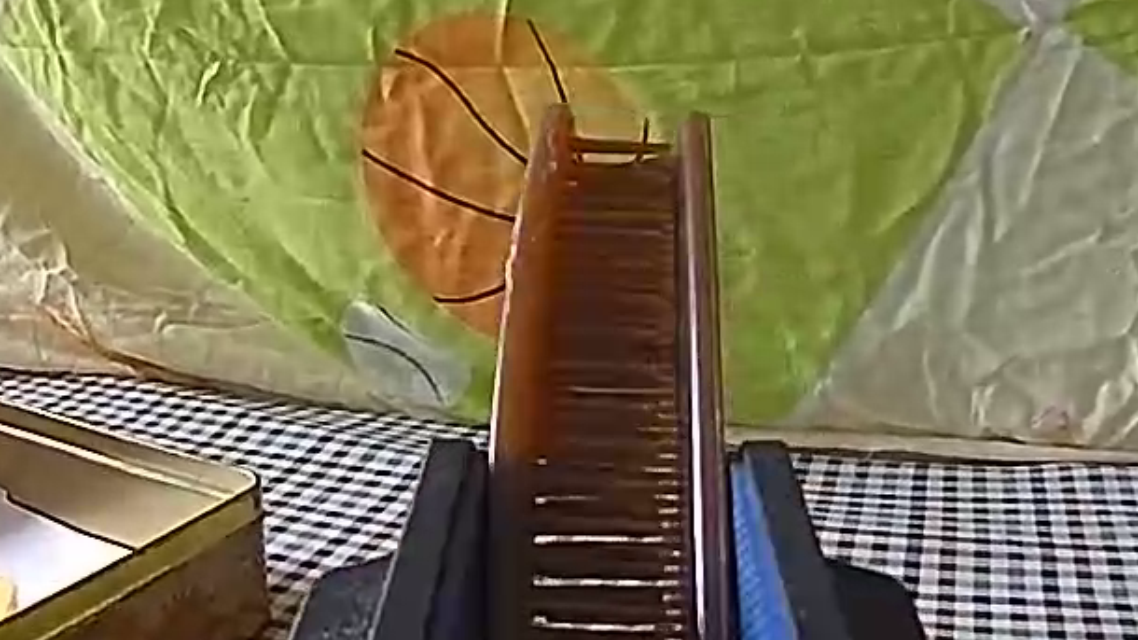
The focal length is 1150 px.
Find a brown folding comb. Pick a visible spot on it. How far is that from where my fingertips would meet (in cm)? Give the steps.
Where the fingertips would meet: pixel (607, 495), depth ≈ 12.9 cm
Brown folding comb: pixel (609, 446), depth ≈ 11.7 cm
Ahead = object depth − fingertip depth = 11.7 − 12.9 = -1.2 cm
Right of the fingertips ≈ 0.0 cm
Down from the fingertips ≈ -0.9 cm
Distance = √(ahead² + right² + down²) = √((-1.2)² + 0.0² + (-0.9)²) = 1.5 cm
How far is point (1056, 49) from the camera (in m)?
0.483
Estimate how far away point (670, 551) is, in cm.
10.9
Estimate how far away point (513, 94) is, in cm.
52.3
